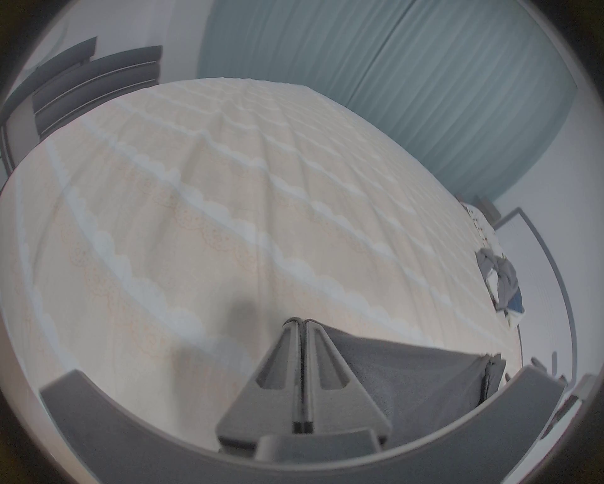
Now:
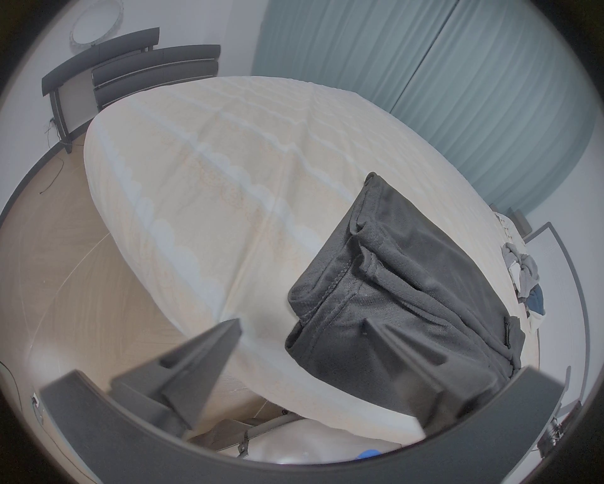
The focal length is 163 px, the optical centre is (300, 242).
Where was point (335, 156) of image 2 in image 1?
[217, 244]
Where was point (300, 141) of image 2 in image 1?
[152, 228]
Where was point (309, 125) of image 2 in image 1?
[191, 169]
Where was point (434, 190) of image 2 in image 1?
[403, 223]
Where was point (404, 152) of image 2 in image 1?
[362, 167]
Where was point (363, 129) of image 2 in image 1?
[299, 143]
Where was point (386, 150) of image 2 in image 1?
[333, 175]
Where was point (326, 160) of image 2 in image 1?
[192, 269]
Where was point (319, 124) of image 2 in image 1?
[214, 158]
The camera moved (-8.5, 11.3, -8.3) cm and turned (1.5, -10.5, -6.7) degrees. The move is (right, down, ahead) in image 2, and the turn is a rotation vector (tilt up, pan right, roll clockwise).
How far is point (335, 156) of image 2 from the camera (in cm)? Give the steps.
Match in image 1: (217, 244)
Lens distortion: too large to triangulate
Depth ≈ 20.0 cm
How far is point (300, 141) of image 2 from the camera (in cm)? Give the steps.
Match in image 1: (152, 228)
Lens distortion: too large to triangulate
Depth ≈ 19.2 cm
